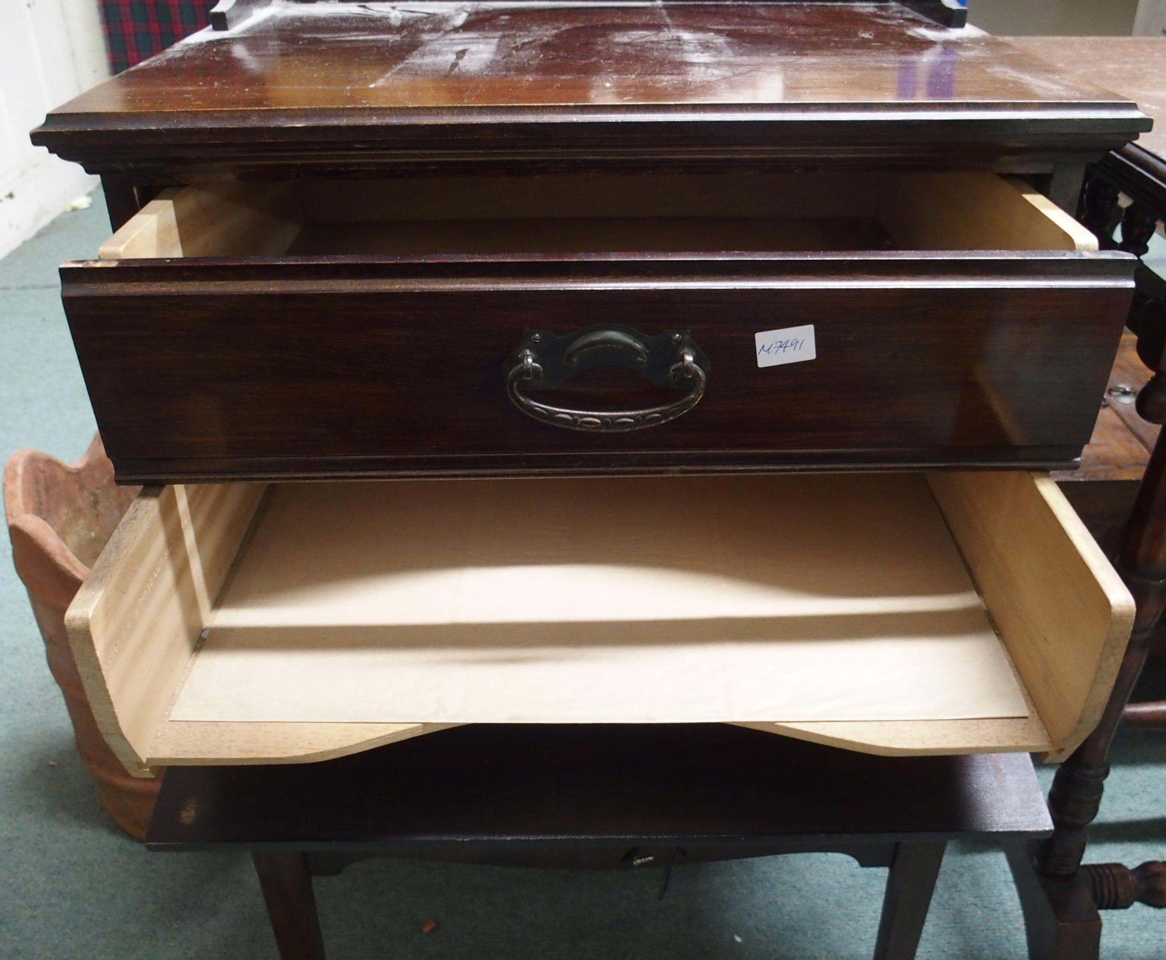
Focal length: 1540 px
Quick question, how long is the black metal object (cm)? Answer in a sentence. It's 8.3 cm long.
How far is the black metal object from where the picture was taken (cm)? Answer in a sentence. It's roughly 62.5 cm from the lens.
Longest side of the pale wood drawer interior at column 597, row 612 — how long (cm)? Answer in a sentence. It's about 49.0 cm long.
